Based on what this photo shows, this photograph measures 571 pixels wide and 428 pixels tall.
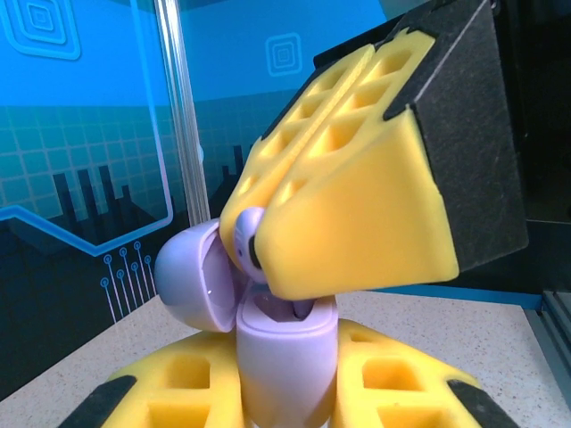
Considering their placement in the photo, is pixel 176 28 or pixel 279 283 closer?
pixel 279 283

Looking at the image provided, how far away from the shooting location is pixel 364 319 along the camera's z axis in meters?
0.596

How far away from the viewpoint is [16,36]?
0.504 meters

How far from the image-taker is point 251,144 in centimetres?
77.7

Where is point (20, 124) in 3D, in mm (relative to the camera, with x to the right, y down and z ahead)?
(-392, -132, 510)

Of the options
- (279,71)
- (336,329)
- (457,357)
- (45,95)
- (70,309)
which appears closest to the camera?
(336,329)

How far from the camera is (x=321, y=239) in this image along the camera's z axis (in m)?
0.063

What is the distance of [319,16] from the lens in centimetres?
64.9

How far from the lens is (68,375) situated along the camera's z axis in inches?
20.62

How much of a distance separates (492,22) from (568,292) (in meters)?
0.738

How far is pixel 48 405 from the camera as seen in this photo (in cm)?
46.8

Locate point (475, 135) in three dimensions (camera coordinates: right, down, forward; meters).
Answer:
(0.037, -0.015, 0.067)

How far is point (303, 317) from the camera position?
7.1cm

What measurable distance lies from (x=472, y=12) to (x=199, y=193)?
818 millimetres

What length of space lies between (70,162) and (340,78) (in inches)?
24.33

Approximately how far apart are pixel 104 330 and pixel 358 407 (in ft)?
2.317

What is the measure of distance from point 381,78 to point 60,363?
0.672 meters

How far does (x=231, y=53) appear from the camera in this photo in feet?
2.415

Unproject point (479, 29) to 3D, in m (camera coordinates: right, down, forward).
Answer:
(0.037, -0.035, 0.065)

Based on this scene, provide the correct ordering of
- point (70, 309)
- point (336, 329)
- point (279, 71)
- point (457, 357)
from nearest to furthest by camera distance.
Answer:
point (336, 329), point (457, 357), point (70, 309), point (279, 71)

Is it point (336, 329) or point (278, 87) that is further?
point (278, 87)

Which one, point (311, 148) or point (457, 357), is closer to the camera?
point (311, 148)

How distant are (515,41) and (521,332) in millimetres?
576
